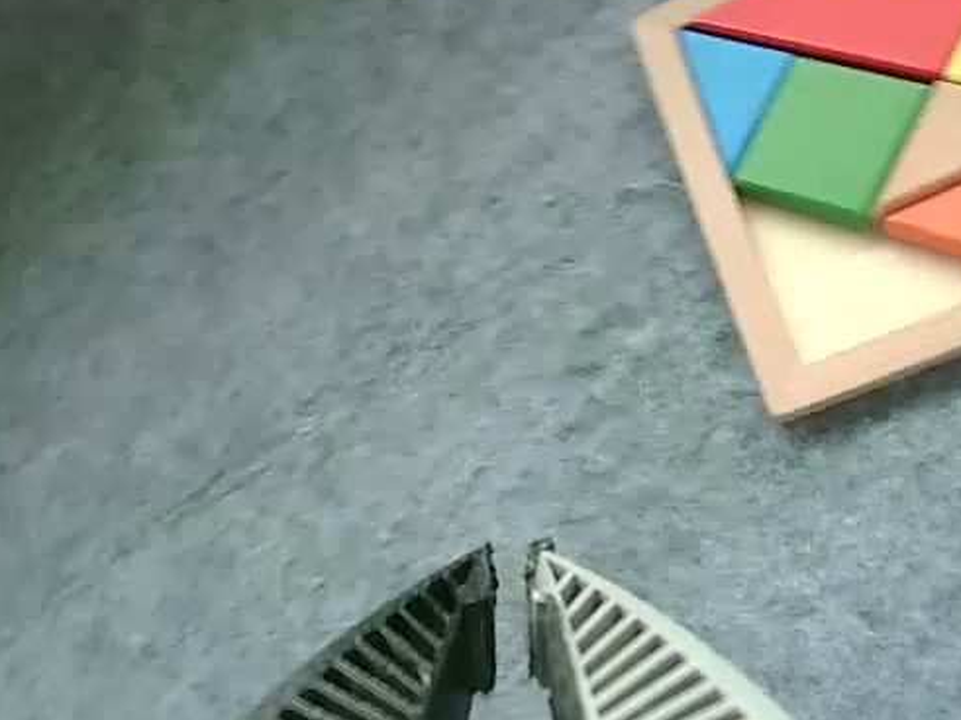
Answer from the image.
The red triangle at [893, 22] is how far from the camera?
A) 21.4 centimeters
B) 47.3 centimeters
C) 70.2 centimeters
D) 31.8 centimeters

A) 21.4 centimeters

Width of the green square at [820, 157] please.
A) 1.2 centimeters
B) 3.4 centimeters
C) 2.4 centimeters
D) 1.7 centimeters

B) 3.4 centimeters

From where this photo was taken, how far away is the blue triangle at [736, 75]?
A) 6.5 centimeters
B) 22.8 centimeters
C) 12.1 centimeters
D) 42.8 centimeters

B) 22.8 centimeters

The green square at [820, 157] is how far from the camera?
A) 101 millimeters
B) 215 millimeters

B) 215 millimeters

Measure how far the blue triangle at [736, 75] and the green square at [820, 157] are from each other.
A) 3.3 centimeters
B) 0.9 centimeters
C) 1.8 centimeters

A) 3.3 centimeters

